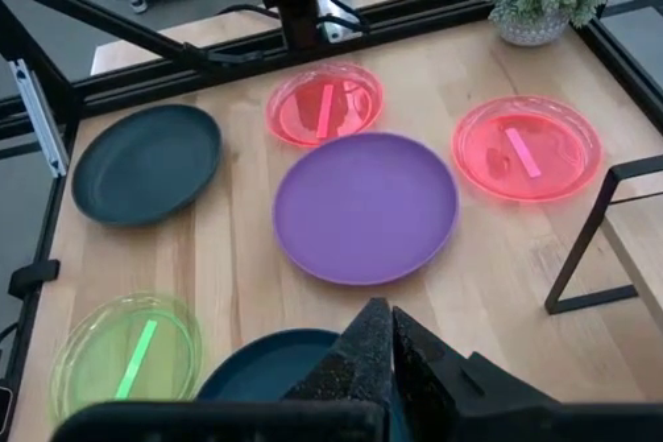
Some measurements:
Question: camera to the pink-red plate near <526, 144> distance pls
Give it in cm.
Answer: 48.5 cm

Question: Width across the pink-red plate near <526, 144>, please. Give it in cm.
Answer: 15.9 cm

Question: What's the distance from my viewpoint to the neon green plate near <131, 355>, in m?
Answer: 0.424 m

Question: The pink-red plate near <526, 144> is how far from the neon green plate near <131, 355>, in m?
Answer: 0.479 m

